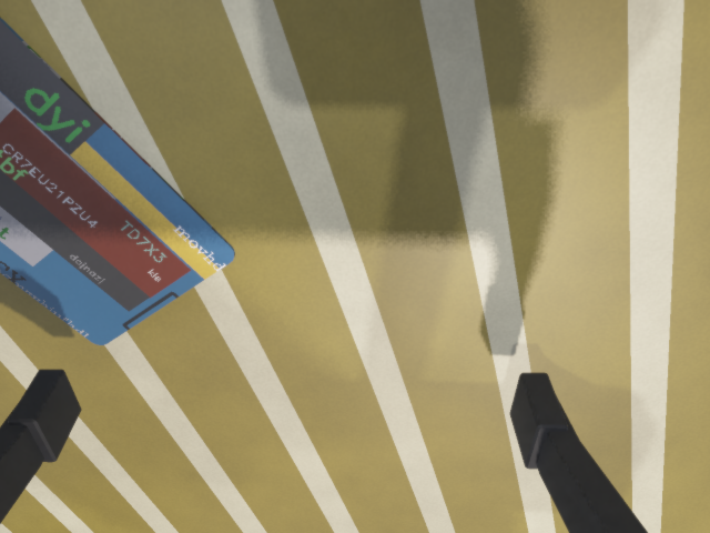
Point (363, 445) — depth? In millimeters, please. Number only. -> 172
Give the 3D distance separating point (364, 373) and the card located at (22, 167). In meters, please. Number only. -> 0.098
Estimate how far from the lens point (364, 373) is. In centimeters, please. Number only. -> 15.3
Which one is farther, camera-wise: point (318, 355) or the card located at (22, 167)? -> point (318, 355)
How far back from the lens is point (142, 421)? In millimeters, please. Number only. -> 169
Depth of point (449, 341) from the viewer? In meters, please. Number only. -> 0.145
